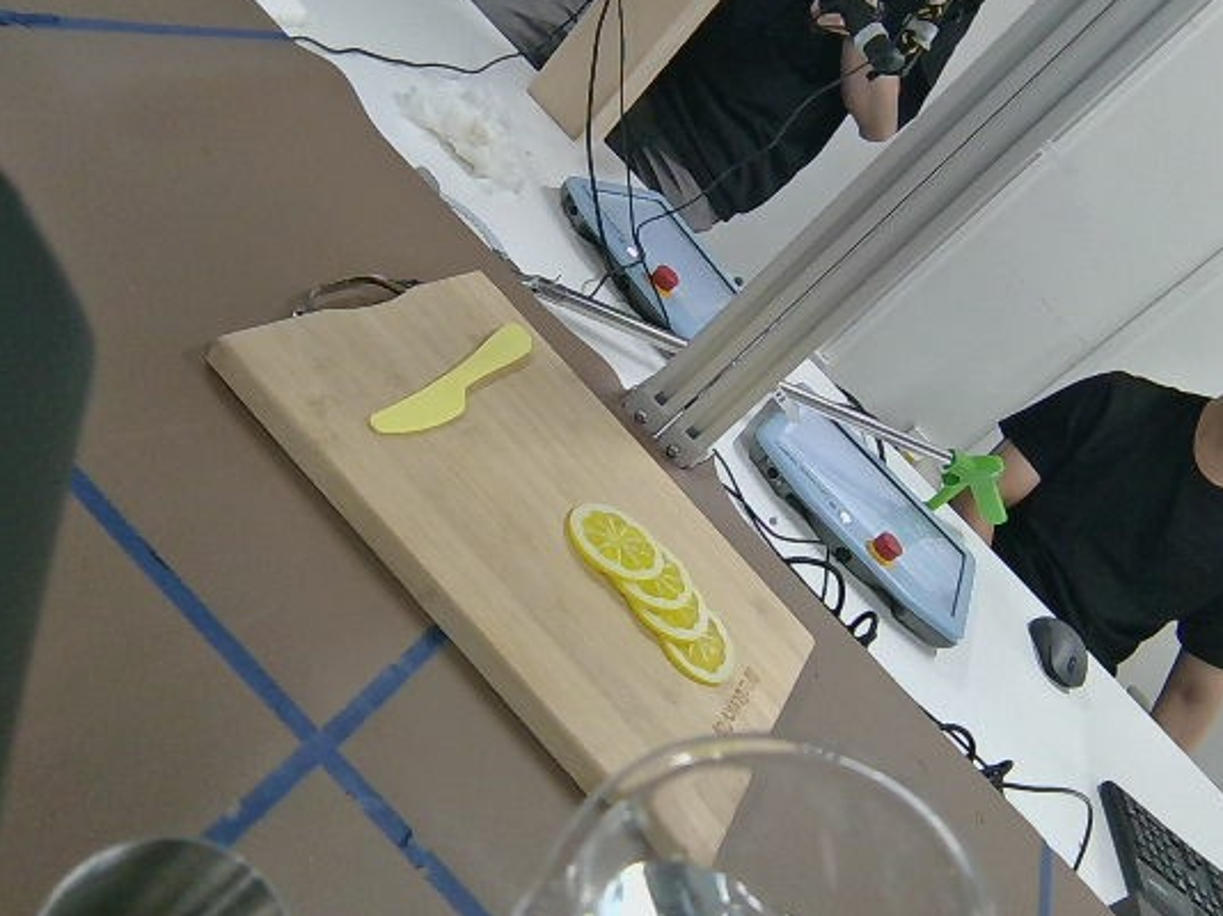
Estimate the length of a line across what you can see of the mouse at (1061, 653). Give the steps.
True size ~ 9.2 cm
Endpoints: (1049, 616), (1073, 688)
Size in the image = sqrt((1073 - 1049)**2 + (688 - 616)**2) = 76 px
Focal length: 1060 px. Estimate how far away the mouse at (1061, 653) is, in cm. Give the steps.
Depth = focal length * true size / size in the image = 1060 * 9.2 / 76 = 128.3 cm
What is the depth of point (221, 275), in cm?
54.7
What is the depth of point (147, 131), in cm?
58.5
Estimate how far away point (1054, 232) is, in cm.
241.3
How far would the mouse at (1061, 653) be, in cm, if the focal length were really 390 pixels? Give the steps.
Depth = focal length * true size / size in the image = 390 * 9.2 / 76 = 47.2 cm
